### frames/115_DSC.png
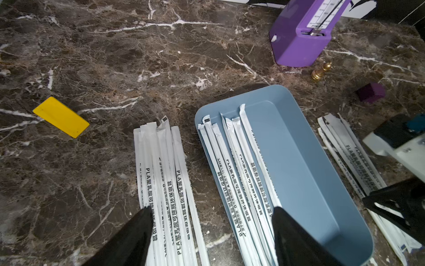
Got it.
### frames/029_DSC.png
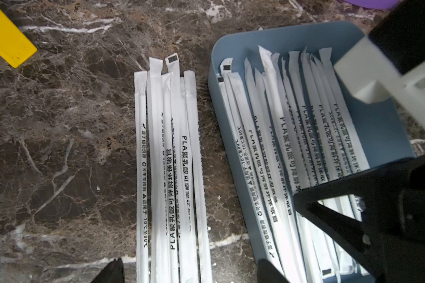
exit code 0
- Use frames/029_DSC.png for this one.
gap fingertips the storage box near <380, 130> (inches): 10.0
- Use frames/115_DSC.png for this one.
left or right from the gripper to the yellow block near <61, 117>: left
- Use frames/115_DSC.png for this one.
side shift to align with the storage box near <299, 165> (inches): 6.5 to the right
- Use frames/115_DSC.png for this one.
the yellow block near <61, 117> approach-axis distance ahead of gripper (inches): 5.6
